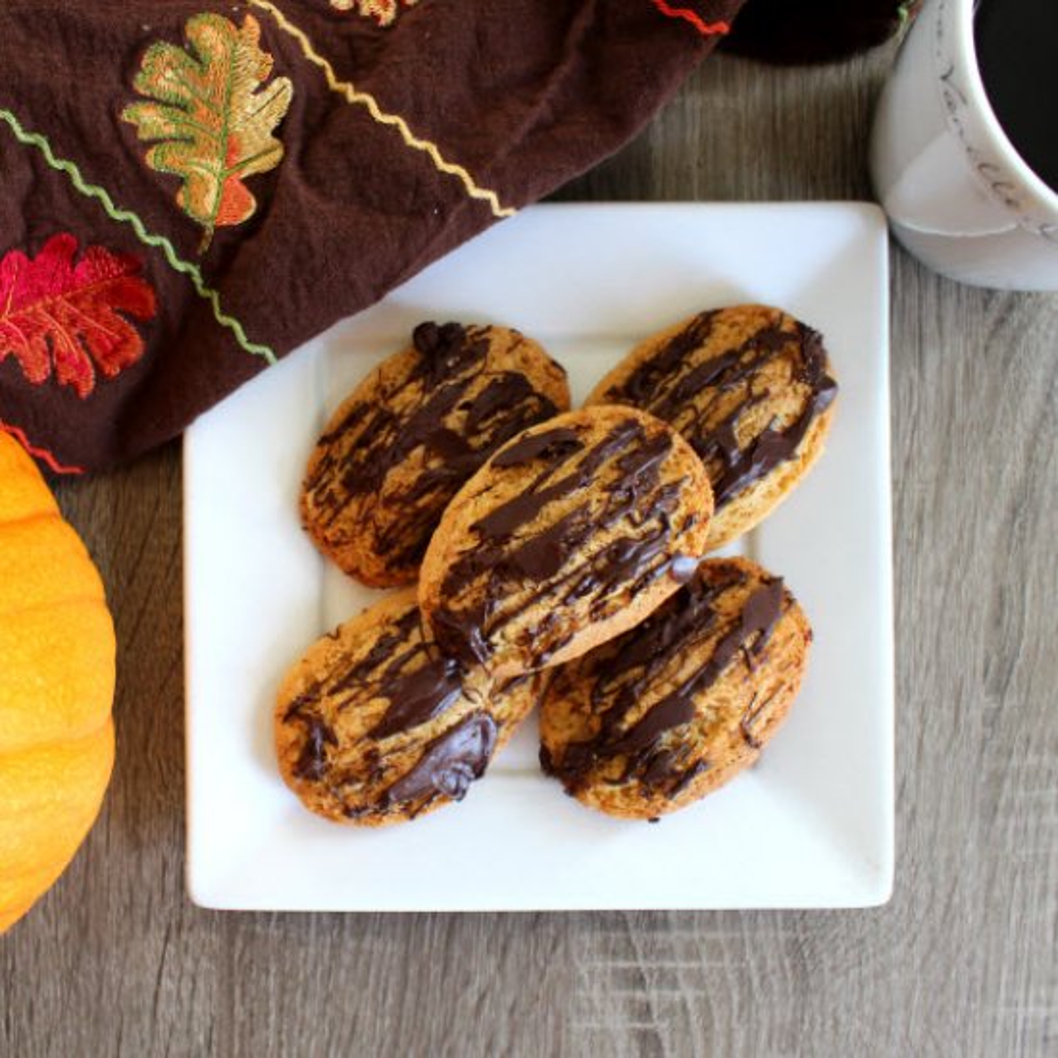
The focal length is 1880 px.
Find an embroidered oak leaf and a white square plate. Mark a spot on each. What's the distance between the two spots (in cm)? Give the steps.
Embroidered oak leaf: pixel (212, 116), depth ~ 47.3 cm
White square plate: pixel (514, 805), depth ~ 49.3 cm
Gap in the image plane ~ 19.2 cm
Depth gap = 49.3 - 47.3 = 2.0 cm
Total distance = sqrt(gap in the image plane**2 + depth gap**2) = sqrt(19.2**2 + 2.0**2) = 19.3 cm
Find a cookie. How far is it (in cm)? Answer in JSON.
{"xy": [566, 539], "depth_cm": 44.1}
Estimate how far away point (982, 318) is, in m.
0.512
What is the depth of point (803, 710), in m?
0.493
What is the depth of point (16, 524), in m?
0.466
